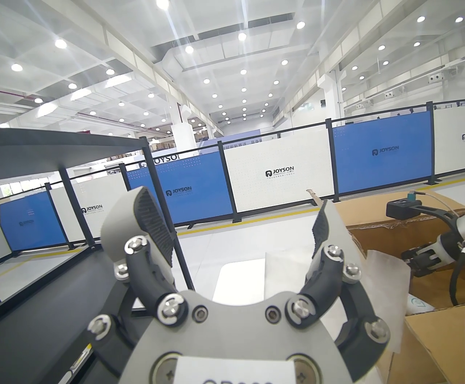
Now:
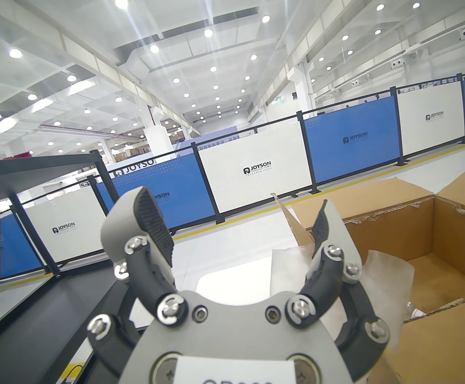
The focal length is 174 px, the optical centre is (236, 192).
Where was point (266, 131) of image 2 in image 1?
[290, 136]
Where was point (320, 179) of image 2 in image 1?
[344, 190]
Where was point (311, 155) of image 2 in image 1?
[336, 164]
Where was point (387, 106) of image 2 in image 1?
[421, 120]
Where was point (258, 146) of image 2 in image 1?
[281, 150]
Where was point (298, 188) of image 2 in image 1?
[319, 196]
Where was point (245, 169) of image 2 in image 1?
[267, 172]
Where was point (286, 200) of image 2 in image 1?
[306, 208]
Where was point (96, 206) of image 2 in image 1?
[122, 192]
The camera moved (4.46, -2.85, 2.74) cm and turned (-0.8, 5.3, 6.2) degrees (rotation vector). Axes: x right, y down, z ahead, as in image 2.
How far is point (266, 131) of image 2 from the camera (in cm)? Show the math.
Same point in image 1: (290, 136)
Lens distortion: small
Corrected for the turn = (290, 136) rotated by (0.8, -5.3, -6.2) degrees = (267, 130)
Parallax in x = 267 − 266 = 1 px, too small to triangulate
Depth by eye ≈ 233.1 cm
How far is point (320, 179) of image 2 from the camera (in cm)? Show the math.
Same point in image 1: (344, 190)
Lens distortion: small
Corrected for the turn = (344, 190) rotated by (0.8, -5.3, -6.2) degrees = (322, 177)
Parallax in x = 322 − 320 = 2 px, too small to triangulate
Depth by eye ≈ 256.4 cm
